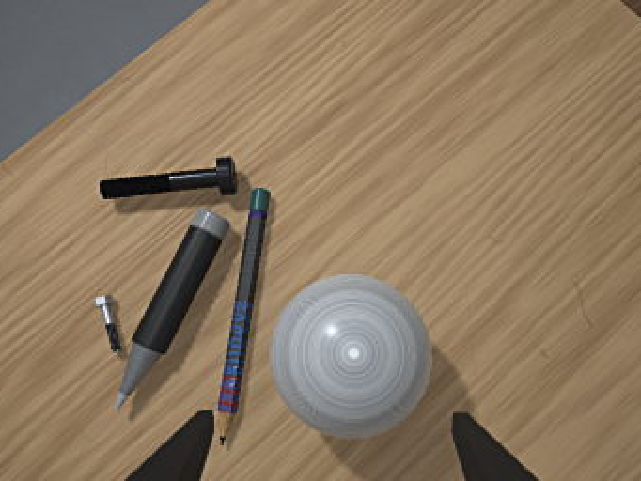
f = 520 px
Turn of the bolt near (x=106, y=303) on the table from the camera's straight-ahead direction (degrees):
15°
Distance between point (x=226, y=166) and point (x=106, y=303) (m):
0.09m
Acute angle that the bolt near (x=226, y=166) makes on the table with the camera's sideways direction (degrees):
6°
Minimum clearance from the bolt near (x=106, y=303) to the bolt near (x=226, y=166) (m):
0.05m
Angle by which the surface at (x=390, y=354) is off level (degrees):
24°
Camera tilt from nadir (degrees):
13°
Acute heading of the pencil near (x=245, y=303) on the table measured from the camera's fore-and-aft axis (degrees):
12°
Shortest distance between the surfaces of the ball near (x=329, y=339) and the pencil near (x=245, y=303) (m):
0.02m
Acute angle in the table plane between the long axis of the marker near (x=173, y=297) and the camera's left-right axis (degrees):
65°
